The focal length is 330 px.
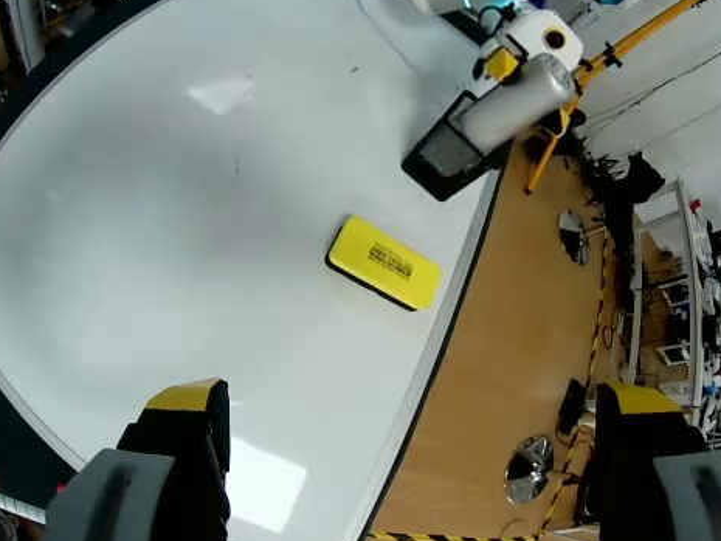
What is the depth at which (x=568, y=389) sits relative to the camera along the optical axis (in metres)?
1.47

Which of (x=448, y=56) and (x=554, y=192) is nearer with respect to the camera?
(x=448, y=56)

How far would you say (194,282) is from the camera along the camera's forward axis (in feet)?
0.86

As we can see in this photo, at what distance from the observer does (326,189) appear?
0.33 metres

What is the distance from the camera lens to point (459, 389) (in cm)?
125.0

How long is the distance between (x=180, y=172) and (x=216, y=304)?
13.2 centimetres

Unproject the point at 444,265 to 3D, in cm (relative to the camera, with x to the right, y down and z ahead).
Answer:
(9.4, -0.5, 36.1)

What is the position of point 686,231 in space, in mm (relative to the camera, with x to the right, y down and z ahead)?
(1855, -185, 1168)

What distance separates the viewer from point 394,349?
1.036ft

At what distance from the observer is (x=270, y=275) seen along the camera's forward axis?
29.0 centimetres

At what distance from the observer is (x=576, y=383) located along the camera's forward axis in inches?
58.49

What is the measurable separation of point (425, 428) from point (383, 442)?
1003 millimetres

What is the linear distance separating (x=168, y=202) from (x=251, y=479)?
25.9 cm

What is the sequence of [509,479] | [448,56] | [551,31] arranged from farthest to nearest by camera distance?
1. [509,479]
2. [448,56]
3. [551,31]

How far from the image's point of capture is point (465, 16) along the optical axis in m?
0.55

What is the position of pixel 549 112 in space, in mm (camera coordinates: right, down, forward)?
(155, -133, 217)

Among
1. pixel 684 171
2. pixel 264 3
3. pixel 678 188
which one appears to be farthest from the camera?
pixel 684 171

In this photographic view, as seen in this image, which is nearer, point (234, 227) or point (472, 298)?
point (234, 227)

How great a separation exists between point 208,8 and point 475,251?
516mm

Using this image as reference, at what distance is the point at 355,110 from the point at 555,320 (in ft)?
5.50

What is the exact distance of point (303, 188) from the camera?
0.32 metres

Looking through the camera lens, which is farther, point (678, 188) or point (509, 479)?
point (678, 188)

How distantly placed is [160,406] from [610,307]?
8.219ft
